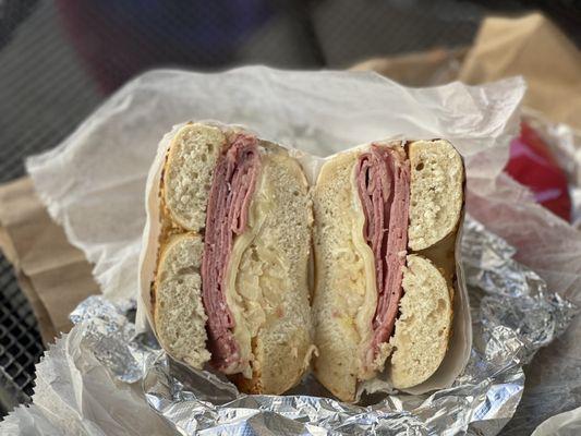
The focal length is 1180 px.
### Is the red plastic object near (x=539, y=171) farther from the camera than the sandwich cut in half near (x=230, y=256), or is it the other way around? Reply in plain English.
Farther: the red plastic object

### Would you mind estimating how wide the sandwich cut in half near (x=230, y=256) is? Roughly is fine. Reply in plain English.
Approximately 68 millimeters.

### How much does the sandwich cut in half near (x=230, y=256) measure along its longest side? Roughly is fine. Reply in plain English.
I'd say 108 millimeters.

